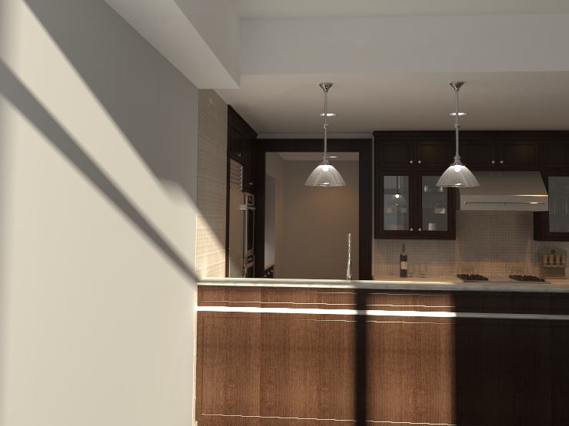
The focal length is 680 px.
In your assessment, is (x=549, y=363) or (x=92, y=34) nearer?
(x=92, y=34)

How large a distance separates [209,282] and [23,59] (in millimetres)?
2948

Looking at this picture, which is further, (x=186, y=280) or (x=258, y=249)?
(x=258, y=249)

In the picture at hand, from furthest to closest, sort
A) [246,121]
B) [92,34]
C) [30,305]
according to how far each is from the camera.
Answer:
[246,121] → [92,34] → [30,305]

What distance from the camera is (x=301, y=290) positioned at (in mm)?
4898

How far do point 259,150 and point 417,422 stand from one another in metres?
4.27

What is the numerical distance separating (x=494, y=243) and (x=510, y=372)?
3446mm

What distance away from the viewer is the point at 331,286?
4863 mm

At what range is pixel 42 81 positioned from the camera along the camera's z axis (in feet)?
7.64

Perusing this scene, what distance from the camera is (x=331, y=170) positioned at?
5.09m

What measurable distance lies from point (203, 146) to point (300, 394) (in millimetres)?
1933

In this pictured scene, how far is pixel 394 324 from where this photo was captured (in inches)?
191

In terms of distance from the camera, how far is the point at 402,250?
7.79 meters

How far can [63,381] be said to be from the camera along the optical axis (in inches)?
102

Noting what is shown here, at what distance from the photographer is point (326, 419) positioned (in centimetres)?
487

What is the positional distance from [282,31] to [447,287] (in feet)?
7.09

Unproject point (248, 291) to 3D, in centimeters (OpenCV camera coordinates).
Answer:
(-26, 56, 493)

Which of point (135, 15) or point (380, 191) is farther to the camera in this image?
point (380, 191)

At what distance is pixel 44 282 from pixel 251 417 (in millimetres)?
2863

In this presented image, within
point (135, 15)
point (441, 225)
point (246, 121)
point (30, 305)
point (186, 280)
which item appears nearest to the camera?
point (30, 305)

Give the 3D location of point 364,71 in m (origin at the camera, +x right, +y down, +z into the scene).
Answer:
(0.57, -1.01, 4.80)

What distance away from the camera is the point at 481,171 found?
7747 mm

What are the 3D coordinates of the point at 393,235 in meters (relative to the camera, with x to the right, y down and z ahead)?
(1.24, 0.25, 7.83)
